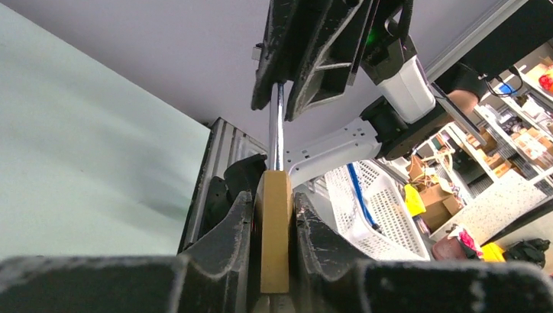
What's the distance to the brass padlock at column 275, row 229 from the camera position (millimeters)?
105 millimeters.
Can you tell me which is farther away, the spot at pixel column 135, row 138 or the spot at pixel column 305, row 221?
The spot at pixel column 135, row 138.
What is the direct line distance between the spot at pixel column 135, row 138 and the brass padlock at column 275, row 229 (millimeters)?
556 millimeters.
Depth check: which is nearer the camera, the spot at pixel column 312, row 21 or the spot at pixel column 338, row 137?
The spot at pixel column 312, row 21.
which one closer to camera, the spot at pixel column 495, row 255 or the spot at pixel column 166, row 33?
The spot at pixel column 166, row 33.
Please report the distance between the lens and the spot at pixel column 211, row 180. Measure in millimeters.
646 millimeters.
